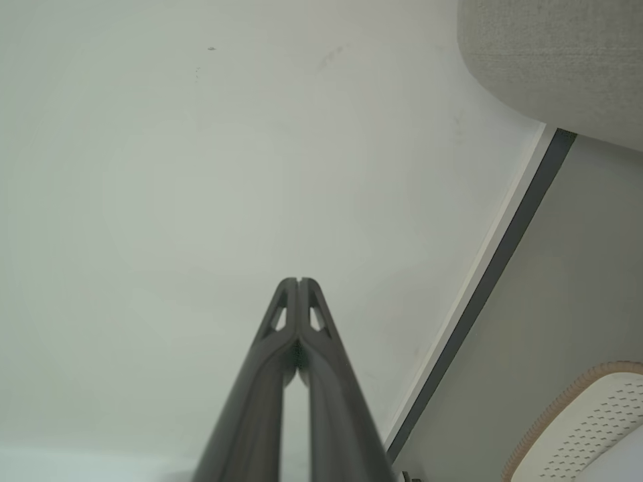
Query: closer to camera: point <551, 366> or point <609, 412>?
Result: It looks like point <609, 412> is nearer.
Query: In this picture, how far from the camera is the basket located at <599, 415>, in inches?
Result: I'd say 14.9 inches.
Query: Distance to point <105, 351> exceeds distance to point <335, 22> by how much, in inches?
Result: 8.3 inches, approximately.
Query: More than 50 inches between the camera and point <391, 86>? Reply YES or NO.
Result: NO
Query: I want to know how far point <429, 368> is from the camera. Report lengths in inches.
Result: It's roughly 31.5 inches from the lens.
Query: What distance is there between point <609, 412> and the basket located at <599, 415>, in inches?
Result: I'd say 0.4 inches.
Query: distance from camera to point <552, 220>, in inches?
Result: I'd estimate 23.6 inches.
